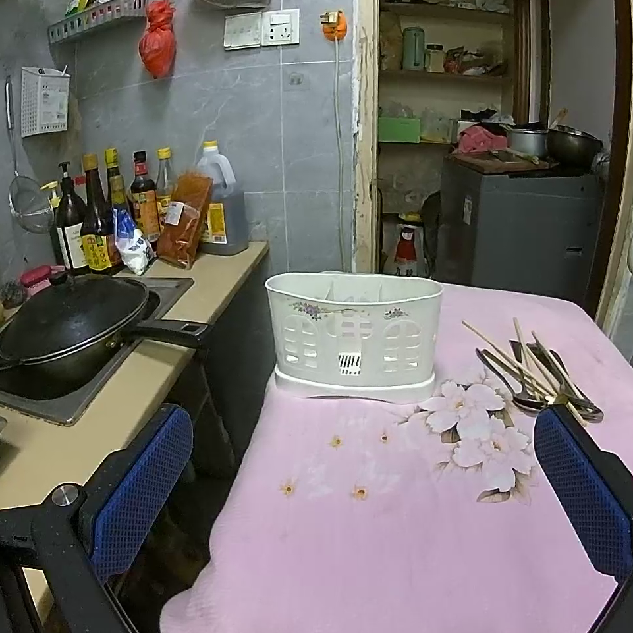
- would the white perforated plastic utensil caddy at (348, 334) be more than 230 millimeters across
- no
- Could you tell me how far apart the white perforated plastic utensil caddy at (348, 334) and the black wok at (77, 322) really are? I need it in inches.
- The black wok at (77, 322) lies at a distance from the white perforated plastic utensil caddy at (348, 334) of about 17.0 inches.
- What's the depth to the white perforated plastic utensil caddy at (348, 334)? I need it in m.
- The white perforated plastic utensil caddy at (348, 334) sits 0.412 meters from the camera.
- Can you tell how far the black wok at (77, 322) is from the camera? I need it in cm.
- The distance between the lens and the black wok at (77, 322) is 51.1 centimeters.
